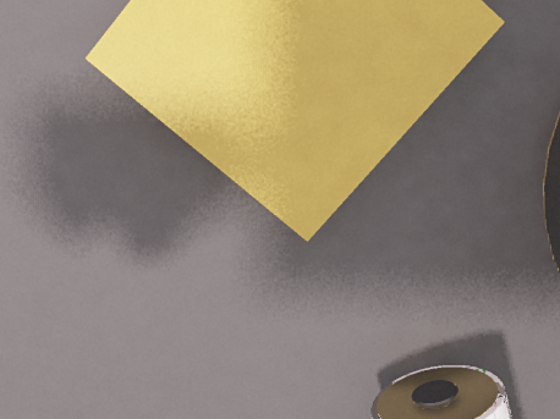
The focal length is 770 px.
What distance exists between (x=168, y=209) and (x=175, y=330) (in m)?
0.03

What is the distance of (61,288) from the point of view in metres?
0.16

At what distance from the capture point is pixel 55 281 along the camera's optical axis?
0.16m

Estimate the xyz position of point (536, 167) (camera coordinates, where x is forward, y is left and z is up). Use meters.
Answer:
(0.155, -0.051, 0.008)

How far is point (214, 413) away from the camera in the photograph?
164 millimetres

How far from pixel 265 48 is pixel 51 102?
0.142 feet

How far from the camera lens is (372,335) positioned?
6.37 inches

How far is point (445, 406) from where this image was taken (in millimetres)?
147

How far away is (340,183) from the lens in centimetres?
14.6

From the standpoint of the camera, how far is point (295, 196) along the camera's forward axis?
0.480 ft

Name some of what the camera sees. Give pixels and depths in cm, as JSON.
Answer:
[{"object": "tile", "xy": [295, 50], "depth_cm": 14.0}]

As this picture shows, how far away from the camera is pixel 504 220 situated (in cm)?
15.7

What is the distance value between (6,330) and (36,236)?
2.2cm

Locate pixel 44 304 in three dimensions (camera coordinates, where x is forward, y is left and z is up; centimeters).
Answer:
(15.7, 4.9, -2.0)

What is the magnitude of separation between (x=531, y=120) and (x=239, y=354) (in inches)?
2.97
